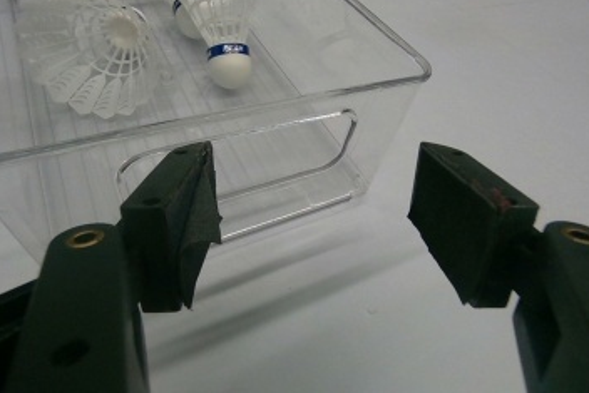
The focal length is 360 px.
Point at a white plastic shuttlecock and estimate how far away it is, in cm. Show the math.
Pixel: (87, 44)
Edge pixels: (22, 55), (158, 55)
Span in pixels = 158 - 22 = 136 px
True span ≈ 8.2 cm
Depth = focal length × true span / span in pixels = 360 × 8.2 / 136 = 21.7 cm
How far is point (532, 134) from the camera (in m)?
0.265
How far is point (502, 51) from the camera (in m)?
0.344
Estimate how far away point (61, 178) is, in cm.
9.5
